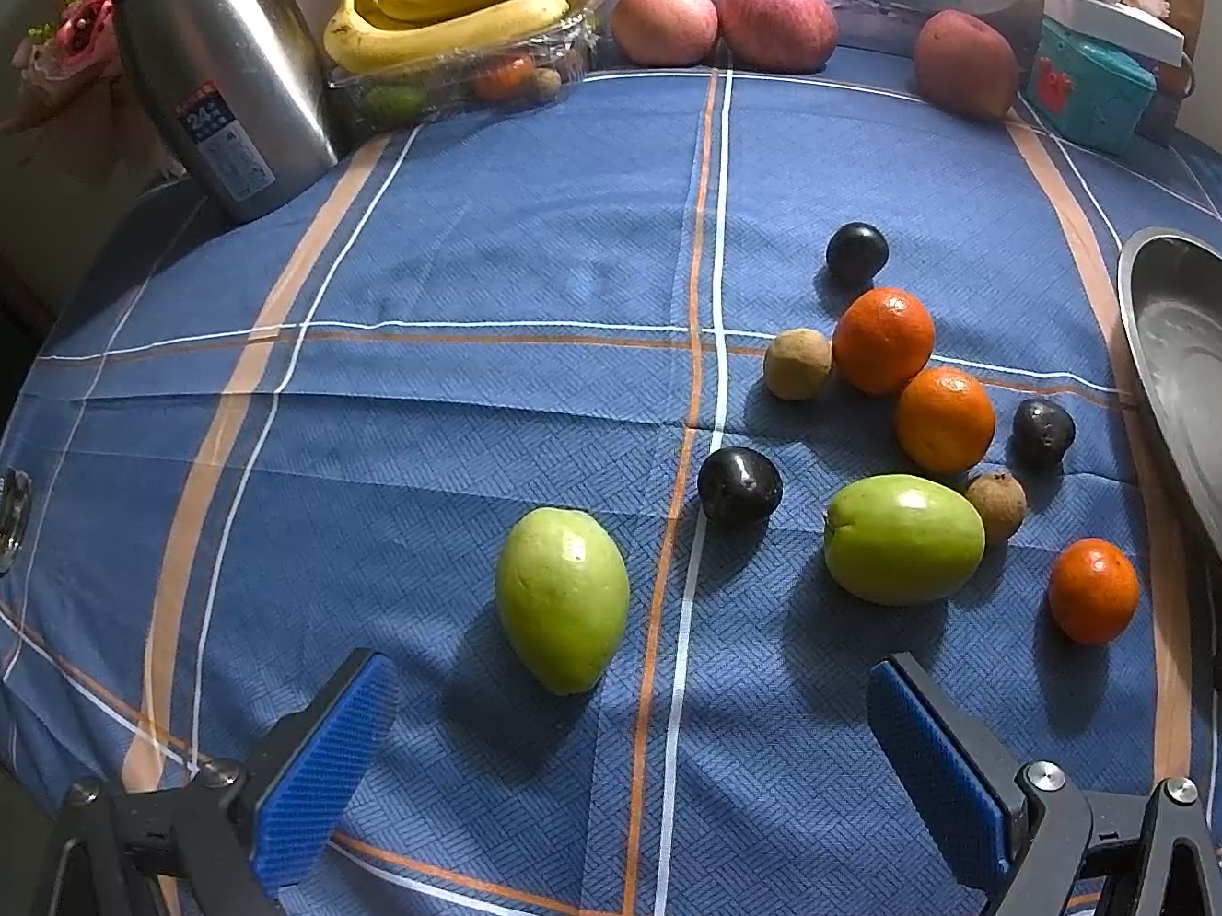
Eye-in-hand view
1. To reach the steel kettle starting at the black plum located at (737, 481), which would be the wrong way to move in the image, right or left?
right
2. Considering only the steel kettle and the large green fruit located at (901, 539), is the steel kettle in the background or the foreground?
the background
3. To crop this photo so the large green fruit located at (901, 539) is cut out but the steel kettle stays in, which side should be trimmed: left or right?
right
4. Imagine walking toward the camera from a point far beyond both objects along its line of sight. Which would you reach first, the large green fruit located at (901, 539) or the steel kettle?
the steel kettle
